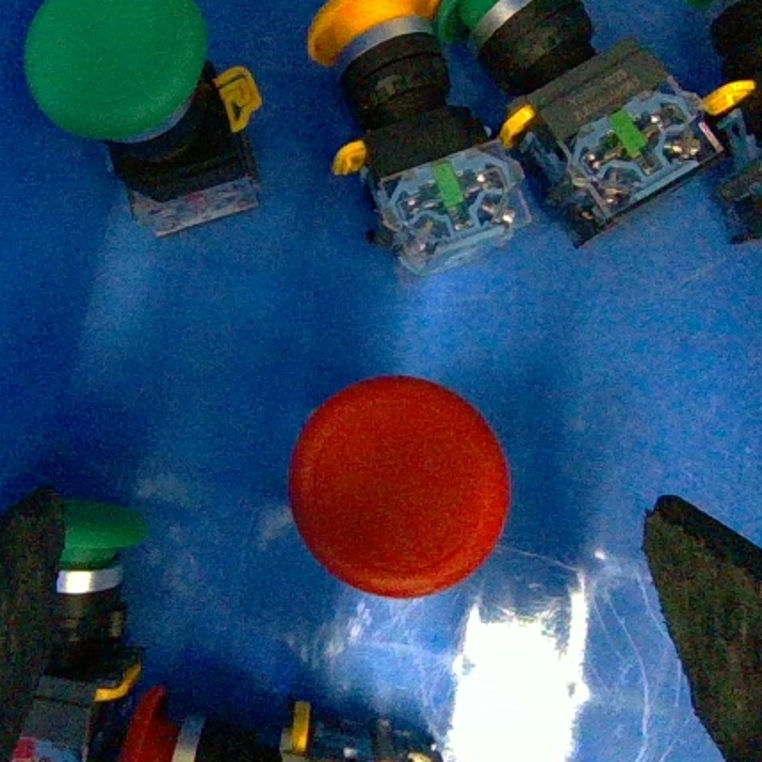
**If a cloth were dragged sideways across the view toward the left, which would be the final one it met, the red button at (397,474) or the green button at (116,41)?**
the green button

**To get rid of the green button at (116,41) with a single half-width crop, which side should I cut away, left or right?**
left

